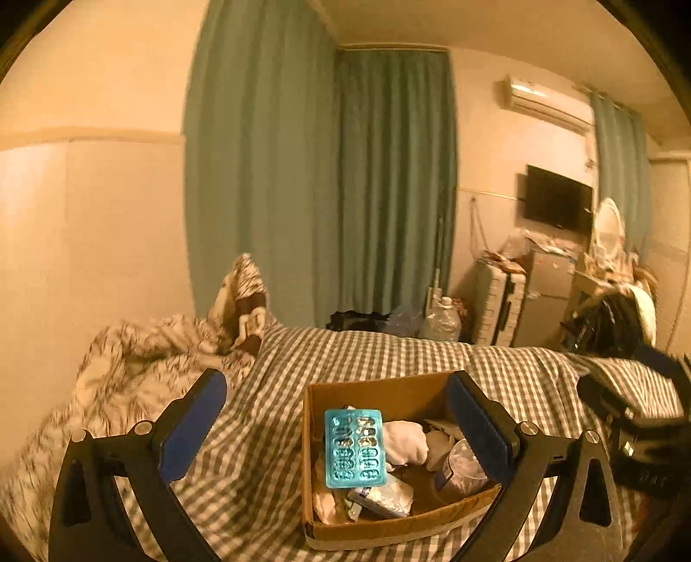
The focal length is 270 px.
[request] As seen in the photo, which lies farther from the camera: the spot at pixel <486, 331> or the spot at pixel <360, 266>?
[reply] Measured from the camera, the farther of the spot at pixel <486, 331> and the spot at pixel <360, 266> is the spot at pixel <360, 266>.
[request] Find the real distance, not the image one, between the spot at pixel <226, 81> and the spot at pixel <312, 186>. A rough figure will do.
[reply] The spot at pixel <226, 81> and the spot at pixel <312, 186> sit about 3 ft from each other.
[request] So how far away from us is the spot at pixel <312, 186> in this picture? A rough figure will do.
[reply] The estimated depth of the spot at pixel <312, 186> from the camera is 5 ft.
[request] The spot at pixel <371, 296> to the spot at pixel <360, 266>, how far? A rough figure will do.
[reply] The actual distance between the spot at pixel <371, 296> and the spot at pixel <360, 266> is close to 1 ft.
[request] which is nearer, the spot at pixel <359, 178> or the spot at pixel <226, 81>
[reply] When the spot at pixel <359, 178> and the spot at pixel <226, 81> are compared by distance to the camera, the closer is the spot at pixel <226, 81>.
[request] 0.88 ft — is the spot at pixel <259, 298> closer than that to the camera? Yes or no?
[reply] No
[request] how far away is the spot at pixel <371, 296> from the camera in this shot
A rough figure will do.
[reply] As far as I can tell, the spot at pixel <371, 296> is 8 ft from the camera.
